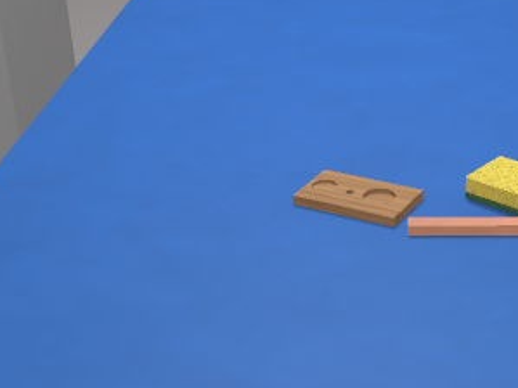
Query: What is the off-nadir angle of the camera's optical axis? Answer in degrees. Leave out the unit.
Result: 63
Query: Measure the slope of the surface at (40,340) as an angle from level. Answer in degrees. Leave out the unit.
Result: 0
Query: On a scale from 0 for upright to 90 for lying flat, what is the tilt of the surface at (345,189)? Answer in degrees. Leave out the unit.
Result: 90
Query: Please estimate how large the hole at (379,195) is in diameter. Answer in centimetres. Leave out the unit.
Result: 3
